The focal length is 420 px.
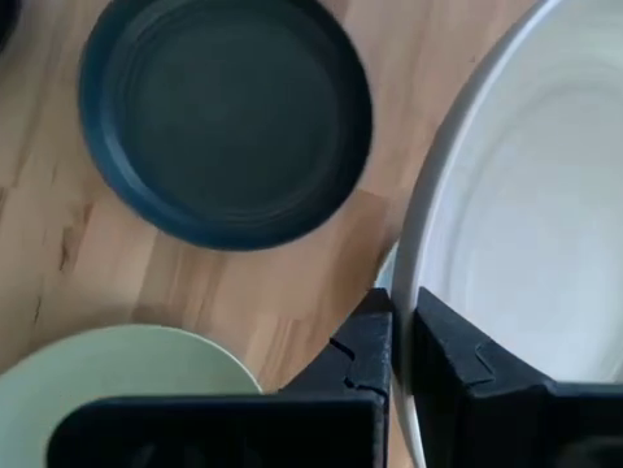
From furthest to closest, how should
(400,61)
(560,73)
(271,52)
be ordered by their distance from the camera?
(400,61), (271,52), (560,73)

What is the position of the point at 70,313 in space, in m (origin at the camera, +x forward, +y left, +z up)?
(0.310, 0.166, -0.055)

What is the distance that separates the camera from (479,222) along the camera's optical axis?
0.128 meters

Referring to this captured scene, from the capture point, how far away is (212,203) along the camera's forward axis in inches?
12.60

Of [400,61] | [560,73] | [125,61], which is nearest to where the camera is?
[560,73]

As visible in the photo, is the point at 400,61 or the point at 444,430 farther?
the point at 400,61

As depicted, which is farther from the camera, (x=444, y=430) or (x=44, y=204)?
(x=44, y=204)

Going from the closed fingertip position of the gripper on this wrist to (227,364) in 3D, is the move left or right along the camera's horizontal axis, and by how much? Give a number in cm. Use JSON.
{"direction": "left", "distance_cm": 8.2}

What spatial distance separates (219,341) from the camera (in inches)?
13.27

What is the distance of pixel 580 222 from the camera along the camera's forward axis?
154 mm

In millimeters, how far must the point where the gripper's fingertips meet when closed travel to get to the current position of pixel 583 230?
99

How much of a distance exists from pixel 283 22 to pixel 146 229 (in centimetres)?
18.2

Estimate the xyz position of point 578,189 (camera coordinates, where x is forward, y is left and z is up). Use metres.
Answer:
(0.149, -0.101, 0.017)

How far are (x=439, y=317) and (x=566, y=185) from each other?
99mm

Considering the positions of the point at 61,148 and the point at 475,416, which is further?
the point at 61,148

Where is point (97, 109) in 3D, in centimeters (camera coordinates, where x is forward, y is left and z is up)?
(28.2, 13.4, 7.9)

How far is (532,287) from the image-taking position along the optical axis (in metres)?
0.146

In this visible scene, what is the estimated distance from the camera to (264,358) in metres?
0.347

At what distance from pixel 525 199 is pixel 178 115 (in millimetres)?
250

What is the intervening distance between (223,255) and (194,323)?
0.183 feet

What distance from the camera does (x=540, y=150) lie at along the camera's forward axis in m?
0.136

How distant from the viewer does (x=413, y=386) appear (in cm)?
8.9

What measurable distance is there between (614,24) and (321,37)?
23.4cm

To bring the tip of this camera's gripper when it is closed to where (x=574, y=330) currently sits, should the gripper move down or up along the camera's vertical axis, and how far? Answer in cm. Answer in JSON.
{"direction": "down", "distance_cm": 2.1}

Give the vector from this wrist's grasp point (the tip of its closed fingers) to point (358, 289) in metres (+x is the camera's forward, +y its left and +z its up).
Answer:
(0.256, -0.019, -0.029)

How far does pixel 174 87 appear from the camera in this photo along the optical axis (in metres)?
0.307

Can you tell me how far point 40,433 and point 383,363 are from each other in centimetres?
32.8
